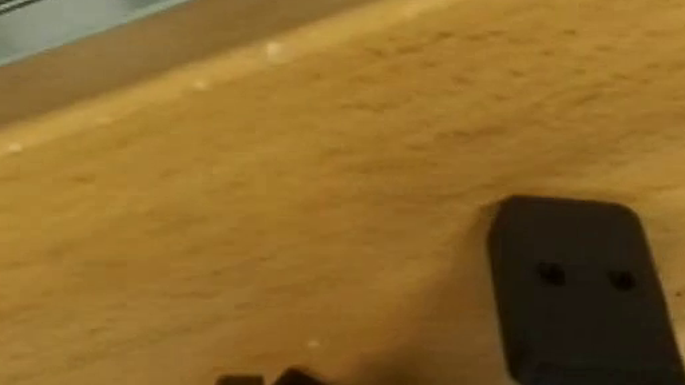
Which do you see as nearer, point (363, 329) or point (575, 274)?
point (575, 274)

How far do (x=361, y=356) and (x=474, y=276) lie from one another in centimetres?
3.2

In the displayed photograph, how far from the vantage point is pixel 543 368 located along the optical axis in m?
0.17

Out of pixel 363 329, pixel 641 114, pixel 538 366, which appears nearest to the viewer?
pixel 538 366

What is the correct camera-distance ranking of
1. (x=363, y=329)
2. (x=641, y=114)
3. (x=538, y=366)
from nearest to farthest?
(x=538, y=366), (x=641, y=114), (x=363, y=329)

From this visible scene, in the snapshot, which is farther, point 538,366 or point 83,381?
point 83,381

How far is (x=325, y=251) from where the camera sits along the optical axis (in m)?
0.20

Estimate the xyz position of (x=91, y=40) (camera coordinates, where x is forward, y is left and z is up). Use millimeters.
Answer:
(211, 53, 32)

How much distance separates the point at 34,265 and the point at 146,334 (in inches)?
1.12

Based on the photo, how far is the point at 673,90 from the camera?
192 millimetres

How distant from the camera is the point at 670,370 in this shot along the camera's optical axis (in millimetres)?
177

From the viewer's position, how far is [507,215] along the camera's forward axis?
7.78 inches

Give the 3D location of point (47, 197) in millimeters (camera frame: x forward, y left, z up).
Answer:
(193, 58, -1)

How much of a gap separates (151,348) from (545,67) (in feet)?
0.34

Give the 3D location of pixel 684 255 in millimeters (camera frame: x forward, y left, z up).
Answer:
(213, -74, -14)

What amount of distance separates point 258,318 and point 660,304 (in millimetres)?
83

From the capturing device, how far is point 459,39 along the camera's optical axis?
7.20 inches

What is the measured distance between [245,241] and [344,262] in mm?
21

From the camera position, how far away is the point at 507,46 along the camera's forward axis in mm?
184

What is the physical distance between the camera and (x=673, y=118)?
19.5 centimetres

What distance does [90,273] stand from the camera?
0.20 meters

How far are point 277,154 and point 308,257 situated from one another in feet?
0.08

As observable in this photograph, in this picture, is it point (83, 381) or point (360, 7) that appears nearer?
point (360, 7)
